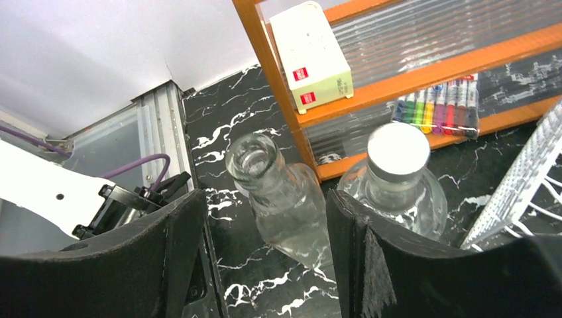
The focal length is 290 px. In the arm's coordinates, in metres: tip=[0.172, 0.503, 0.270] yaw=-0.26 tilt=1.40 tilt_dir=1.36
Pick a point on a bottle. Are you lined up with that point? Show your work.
Bottle: at (389, 180)
Where the gripper would land if it went straight down: (328, 270)
Error right in the image ≈ 0.064 m
Error up in the image ≈ 0.011 m
Image right, in the arm's axes = (cos(yaw), sin(yaw)) = (cos(-0.26), sin(-0.26)) = (0.966, -0.257)
Image up, in the arm's axes = (-sin(yaw), cos(yaw)) = (0.257, 0.966)
Move = error right × image right + error up × image up = 0.064 × (0.966, -0.257) + 0.011 × (0.257, 0.966) = (0.065, -0.006) m
New position = tip + move = (0.172, 0.503) + (0.065, -0.006) = (0.237, 0.497) m
Length of the move = √(0.065² + (-0.006)²) = 0.065 m
Lined up (within 0.02 m)? 0.065 ≥ 0.02, so no
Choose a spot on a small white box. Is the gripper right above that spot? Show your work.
Small white box: at (315, 64)
Where the gripper would land if it went straight down: (328, 270)
Error right in the image ≈ 0.027 m, ignoring height (the point only appears left of the landing spot because of the viewpoint)
Error up in the image ≈ 0.142 m
Image right, in the arm's axes = (cos(yaw), sin(yaw)) = (cos(-0.26), sin(-0.26)) = (0.966, -0.257)
Image up, in the arm's axes = (-sin(yaw), cos(yaw)) = (0.257, 0.966)
Move = error right × image right + error up × image up = 0.027 × (0.966, -0.257) + 0.142 × (0.257, 0.966) = (0.063, 0.130) m
New position = tip + move = (0.172, 0.503) + (0.063, 0.130) = (0.235, 0.633) m
Length of the move = √(0.063² + 0.130²) = 0.144 m
Lined up (within 0.02 m)? 0.144 ≥ 0.02, so no
